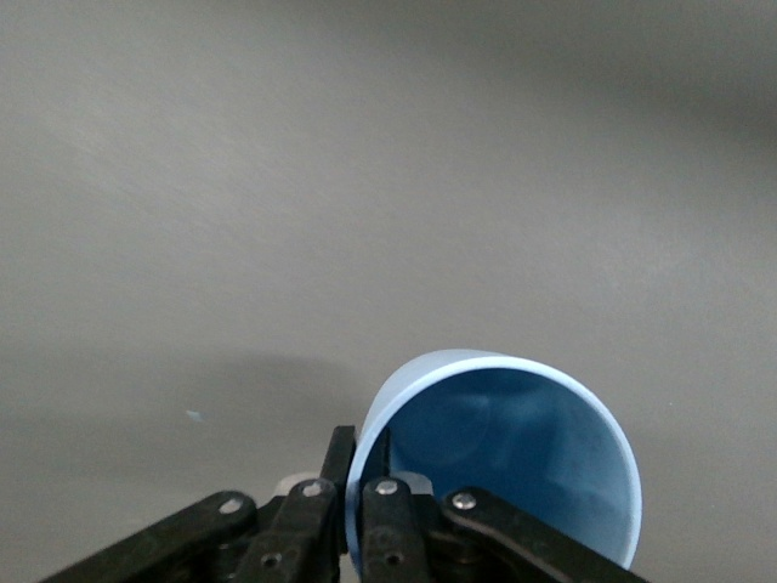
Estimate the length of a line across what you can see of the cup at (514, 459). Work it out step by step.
Real span ≈ 8.6 cm
Opposite edges: (353, 461), (634, 458)
Apparent span = √((634 - 353)² + (461 - 458)²) = 281 px
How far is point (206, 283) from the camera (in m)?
0.309
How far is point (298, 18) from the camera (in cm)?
31.4
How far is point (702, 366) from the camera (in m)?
0.349
